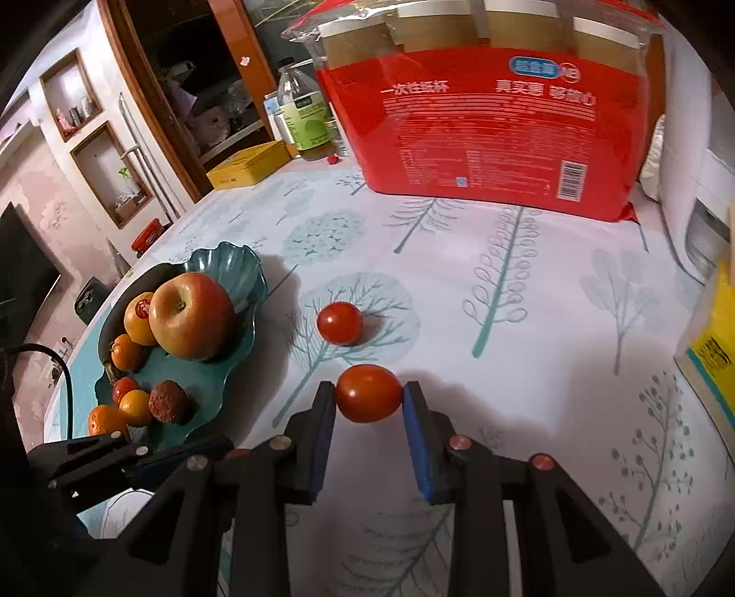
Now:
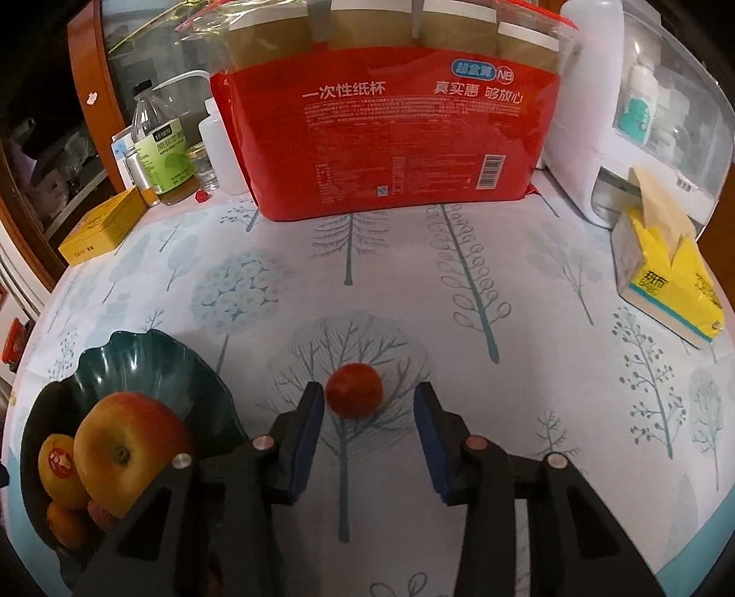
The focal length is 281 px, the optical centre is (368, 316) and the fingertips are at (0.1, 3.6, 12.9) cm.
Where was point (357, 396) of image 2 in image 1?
[340, 326]
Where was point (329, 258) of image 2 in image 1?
[395, 229]
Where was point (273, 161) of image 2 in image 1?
[365, 142]
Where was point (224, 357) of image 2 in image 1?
[285, 280]
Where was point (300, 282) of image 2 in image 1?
[364, 241]
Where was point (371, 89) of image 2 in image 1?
[436, 87]
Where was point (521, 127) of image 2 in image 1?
[600, 134]
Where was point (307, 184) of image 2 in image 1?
[395, 165]
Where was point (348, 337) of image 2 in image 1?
[370, 290]
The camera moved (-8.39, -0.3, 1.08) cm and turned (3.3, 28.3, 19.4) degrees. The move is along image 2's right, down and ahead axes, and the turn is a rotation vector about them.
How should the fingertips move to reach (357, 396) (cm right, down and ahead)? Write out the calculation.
In image 1: (340, 326)
Lens distortion: small
With the camera's turn undone = (340, 326) rotated by (-3.3, -28.3, -19.4) degrees = (191, 383)
Parallax in x = 191 - 357 = -166 px
Pixels from centre = 191 - 368 = -177 px
Depth = (focal length · move right - pixels from centre · move ahead) / parallax = (281 · (-8.39) - (-177) · 1.08) / (-166) = (-2357.59 - (-191.16)) / (-166) = -2166.43 / (-166) = 13.1 cm
Right of the camera = (x - centre x) · depth / focal length = (357 - 368) · 13.1 / 281 = -0.5 cm
Down from the camera = (y - centre y) · depth / focal length = (396 - 316) · 13.1 / 281 = 3.7 cm
Offset = (right, down, depth) - fingertips = (-0.5, 3.7, 13.1) - (0.1, 3.6, 12.9) = (-0.6, 0.1, 0.2) cm
Would closing now pinch that exact spot? yes
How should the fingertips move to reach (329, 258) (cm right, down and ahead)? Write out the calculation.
In image 1: (395, 229)
Lens distortion: small
With the camera's turn undone = (395, 229) rotated by (-3.3, -28.3, -19.4) degrees = (221, 259)
Parallax in x = 221 - 329 = -108 px
Pixels from centre = 221 - 368 = -147 px
Depth = (focal length · move right - pixels from centre · move ahead) / parallax = (281 · (-8.39) - (-147) · 1.08) / (-108) = (-2357.59 - (-158.76)) / (-108) = -2198.83 / (-108) = 20.4 cm
Right of the camera = (x - centre x) · depth / focal length = (329 - 368) · 20.4 / 281 = -2.8 cm
Down from the camera = (y - centre y) · depth / focal length = (258 - 316) · 20.4 / 281 = -4.2 cm
Offset = (right, down, depth) - fingertips = (-2.8, -4.2, 20.4) - (0.1, 3.6, 12.9) = (-2.9, -7.8, 7.5) cm
Would closing now pinch that exact spot? no
